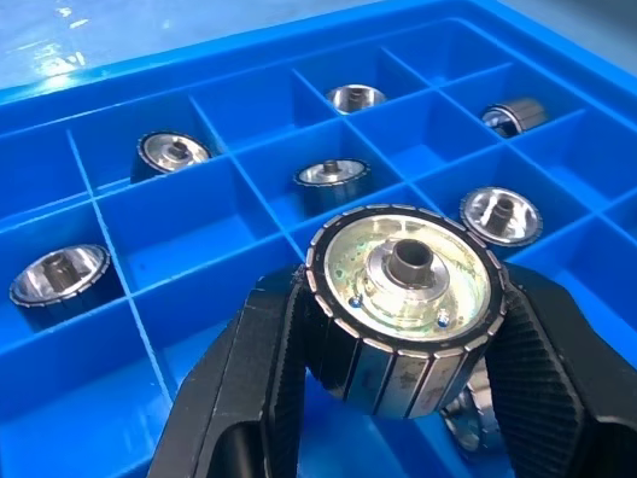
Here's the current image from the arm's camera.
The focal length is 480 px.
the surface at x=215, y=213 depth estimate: 20.4 cm.
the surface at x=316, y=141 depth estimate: 21.1 cm.
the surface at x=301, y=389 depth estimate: 8.1 cm.
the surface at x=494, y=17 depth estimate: 24.0 cm.
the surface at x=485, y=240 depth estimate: 18.2 cm.
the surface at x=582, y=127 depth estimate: 21.1 cm.
